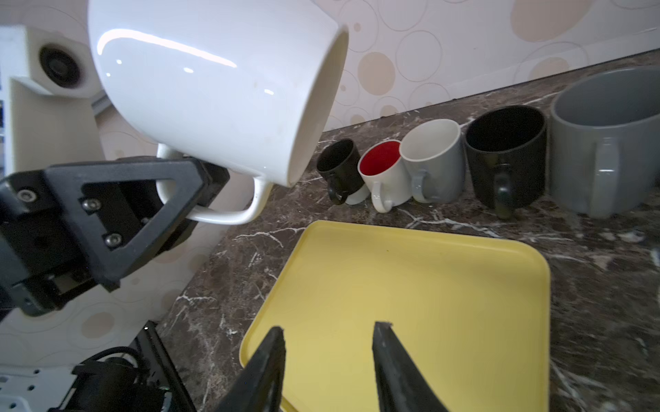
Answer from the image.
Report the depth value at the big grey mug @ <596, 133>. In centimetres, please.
around 19.7 cm

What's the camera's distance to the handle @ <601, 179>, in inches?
around 7.5 in

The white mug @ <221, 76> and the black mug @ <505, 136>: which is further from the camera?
the black mug

